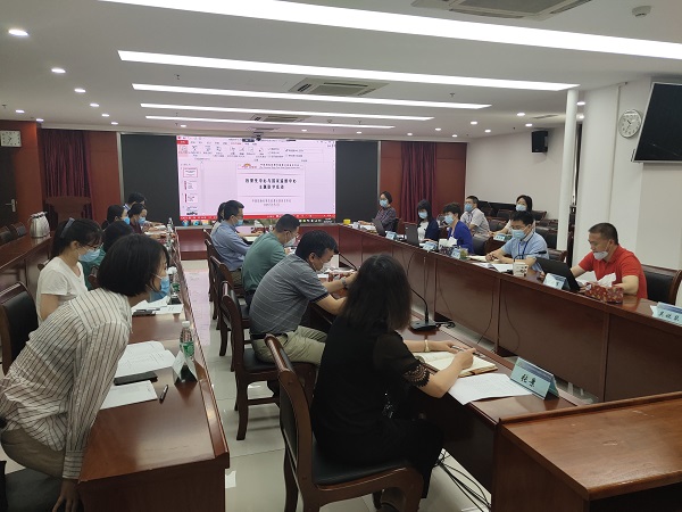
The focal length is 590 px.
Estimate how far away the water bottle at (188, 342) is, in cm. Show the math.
Opposite edges: (184, 320), (188, 357)
True size ≈ 15.5 cm
Size in the image = √((188 - 184)² + (357 - 320)²) = 37 px
Depth = focal length · true size / size in the image = 590 · 15.5 / 37 = 247.2 cm
